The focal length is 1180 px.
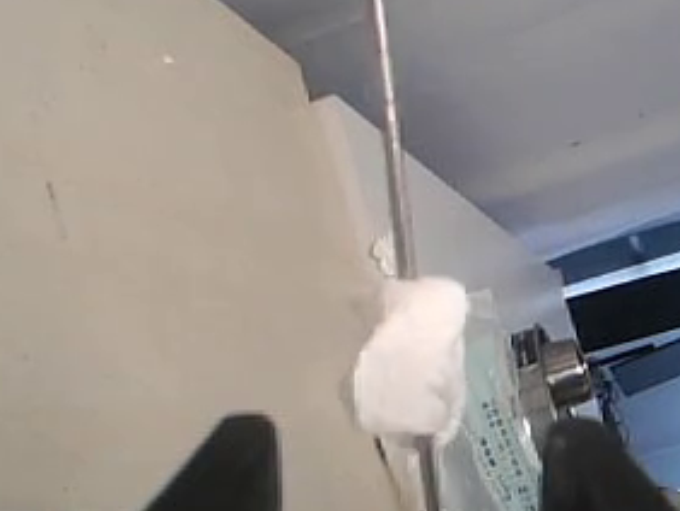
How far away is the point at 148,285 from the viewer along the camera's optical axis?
531 millimetres

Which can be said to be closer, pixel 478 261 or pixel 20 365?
pixel 20 365

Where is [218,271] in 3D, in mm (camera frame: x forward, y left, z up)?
(617, 63, -8)

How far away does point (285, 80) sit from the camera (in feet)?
2.950

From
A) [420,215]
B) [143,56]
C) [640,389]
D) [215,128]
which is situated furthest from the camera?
[640,389]

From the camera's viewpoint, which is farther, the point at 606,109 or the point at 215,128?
the point at 606,109

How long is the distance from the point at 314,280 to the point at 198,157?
0.538ft

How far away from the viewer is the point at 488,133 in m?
1.493

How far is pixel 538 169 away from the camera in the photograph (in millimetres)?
1707

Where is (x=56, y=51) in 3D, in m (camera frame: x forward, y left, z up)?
(0.524, 0.124, 0.090)

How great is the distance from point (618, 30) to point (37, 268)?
0.970m

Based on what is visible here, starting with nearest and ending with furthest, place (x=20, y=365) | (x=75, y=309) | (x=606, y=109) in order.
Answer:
1. (x=20, y=365)
2. (x=75, y=309)
3. (x=606, y=109)

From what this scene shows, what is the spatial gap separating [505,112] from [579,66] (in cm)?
11.9

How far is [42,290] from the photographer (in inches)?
17.44

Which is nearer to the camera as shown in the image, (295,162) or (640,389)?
(295,162)

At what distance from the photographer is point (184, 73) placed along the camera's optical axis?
67.7cm

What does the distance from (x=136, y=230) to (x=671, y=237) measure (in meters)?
5.489

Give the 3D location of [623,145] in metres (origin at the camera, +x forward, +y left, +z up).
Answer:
(1.706, -0.414, 0.160)

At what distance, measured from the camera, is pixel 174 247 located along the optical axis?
1.890ft

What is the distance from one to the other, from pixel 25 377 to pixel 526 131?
118.2cm

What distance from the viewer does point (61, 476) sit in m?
0.414

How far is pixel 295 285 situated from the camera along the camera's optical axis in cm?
73.9

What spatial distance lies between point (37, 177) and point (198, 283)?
0.135 m
